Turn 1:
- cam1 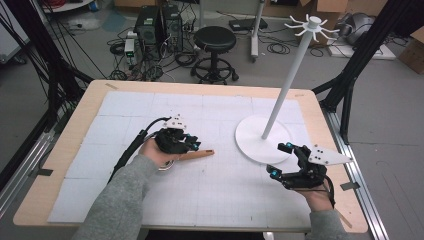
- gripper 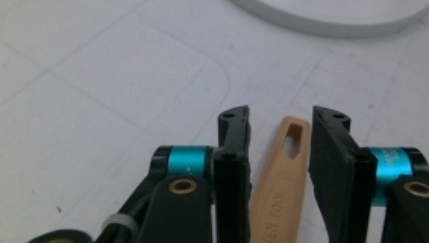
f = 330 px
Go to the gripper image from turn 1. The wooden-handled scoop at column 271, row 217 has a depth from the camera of 5.5 in.
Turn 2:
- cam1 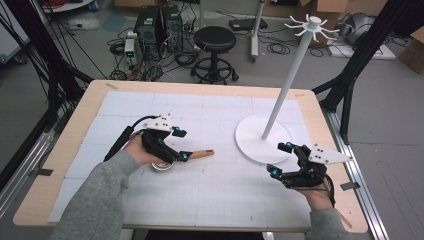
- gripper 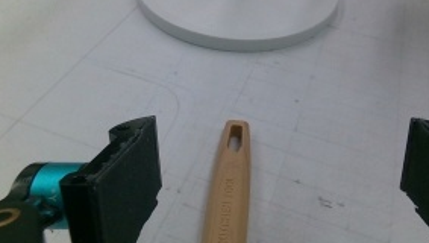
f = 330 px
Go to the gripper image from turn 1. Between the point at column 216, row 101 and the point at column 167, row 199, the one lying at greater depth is the point at column 216, row 101.
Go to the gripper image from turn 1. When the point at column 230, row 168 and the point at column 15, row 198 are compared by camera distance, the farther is the point at column 15, row 198.
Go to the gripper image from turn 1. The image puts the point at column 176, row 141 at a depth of 7.1 in.
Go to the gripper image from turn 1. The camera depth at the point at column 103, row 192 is 6.5 in.
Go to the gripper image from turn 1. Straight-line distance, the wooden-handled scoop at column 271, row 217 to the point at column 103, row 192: 3.2 in.
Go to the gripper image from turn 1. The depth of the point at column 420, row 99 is 7.9 in.
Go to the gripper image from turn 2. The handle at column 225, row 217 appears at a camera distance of 6.8 in.
